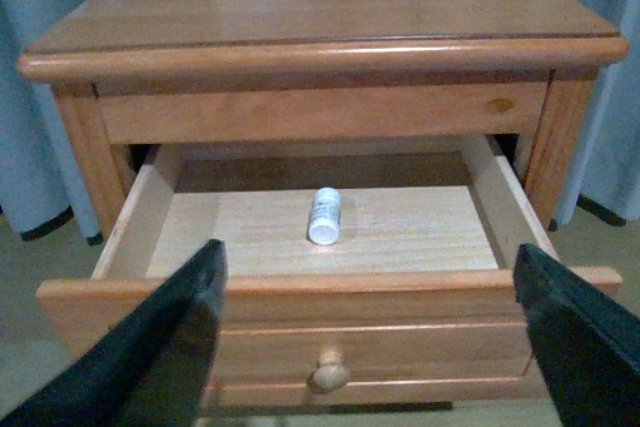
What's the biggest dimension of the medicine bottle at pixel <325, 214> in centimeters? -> It comes to about 6.2 cm.
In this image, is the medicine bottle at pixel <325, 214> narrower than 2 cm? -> No
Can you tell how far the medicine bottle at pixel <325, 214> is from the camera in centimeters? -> I'd say 48.5 cm.
